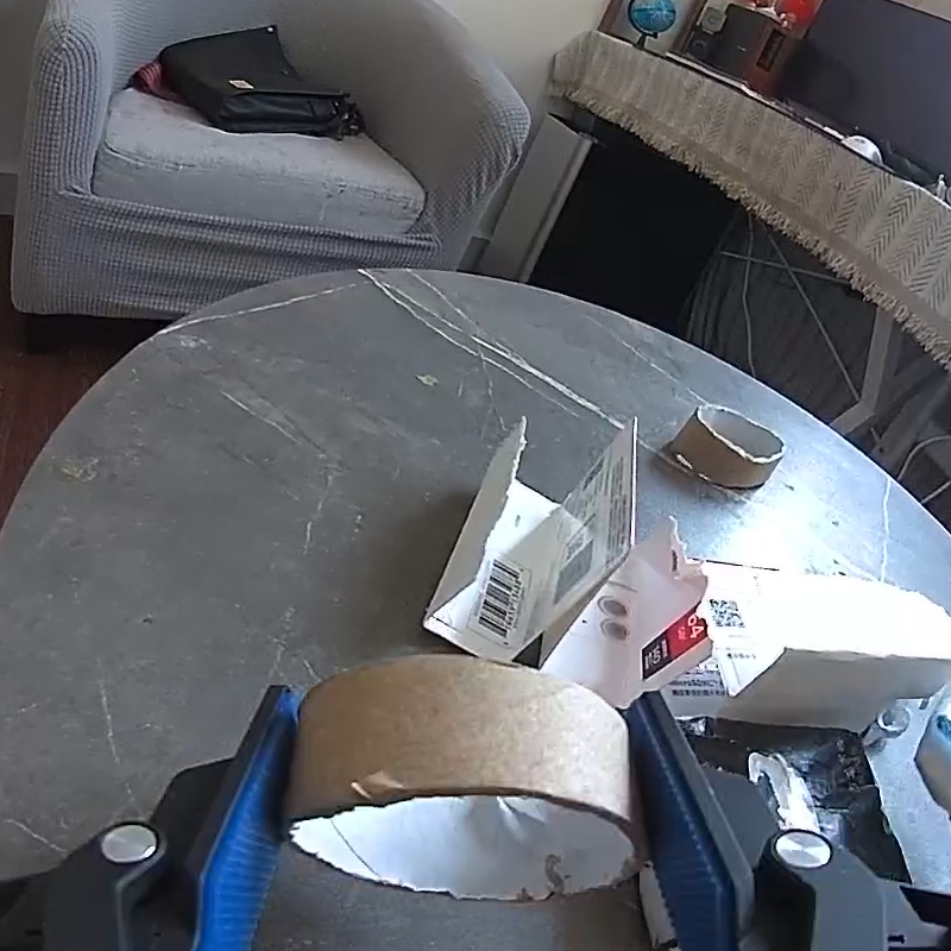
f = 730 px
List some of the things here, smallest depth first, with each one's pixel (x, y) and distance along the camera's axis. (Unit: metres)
- torn white cardboard box: [612, 616]; 0.210 m
- black leather bag: [244, 81]; 0.974 m

